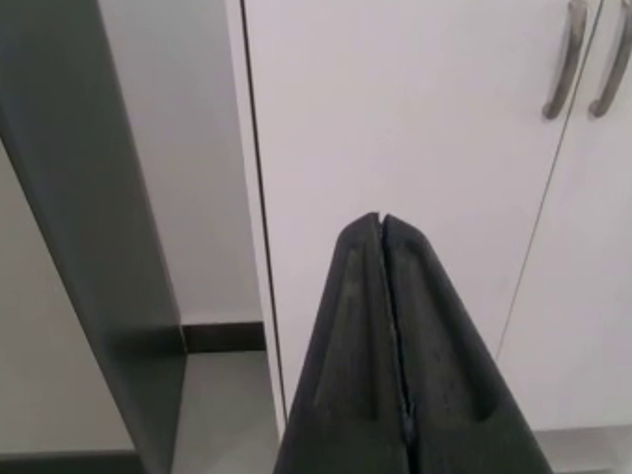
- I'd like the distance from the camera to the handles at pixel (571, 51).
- Somewhere near 42.7 centimetres.
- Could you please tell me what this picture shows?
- Dark gripper fingers point toward a white cabinet with metal handles, with a dark upright panel and a strip of floor to the left.
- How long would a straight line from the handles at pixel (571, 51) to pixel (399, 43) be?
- Around 12.0 centimetres, point to point.
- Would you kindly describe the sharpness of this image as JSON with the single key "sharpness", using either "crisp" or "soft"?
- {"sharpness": "soft"}
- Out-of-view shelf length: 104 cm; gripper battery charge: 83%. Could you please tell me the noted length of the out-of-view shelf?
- 104 cm
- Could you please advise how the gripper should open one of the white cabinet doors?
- Grip its metal handle firmly and pull the door open slowly and steadily.
